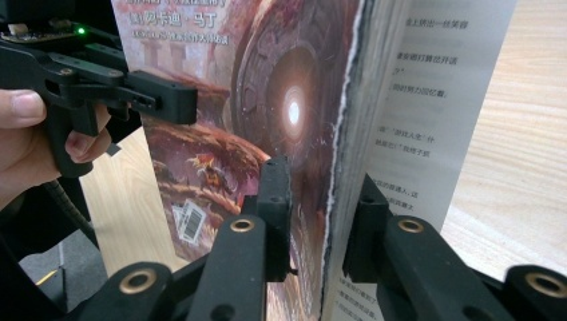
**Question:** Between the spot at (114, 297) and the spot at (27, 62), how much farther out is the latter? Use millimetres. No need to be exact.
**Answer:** 101 mm.

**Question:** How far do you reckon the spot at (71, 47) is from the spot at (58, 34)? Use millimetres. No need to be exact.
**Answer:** 10 mm.

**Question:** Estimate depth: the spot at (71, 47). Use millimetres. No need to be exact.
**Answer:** 187 mm.

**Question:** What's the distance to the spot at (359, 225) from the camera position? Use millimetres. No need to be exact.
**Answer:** 75 mm.

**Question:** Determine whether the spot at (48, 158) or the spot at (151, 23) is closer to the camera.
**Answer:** The spot at (151, 23).

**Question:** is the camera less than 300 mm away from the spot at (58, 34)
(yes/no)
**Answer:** Yes.

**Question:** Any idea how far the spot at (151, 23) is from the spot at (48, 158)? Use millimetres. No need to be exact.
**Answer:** 143 mm.

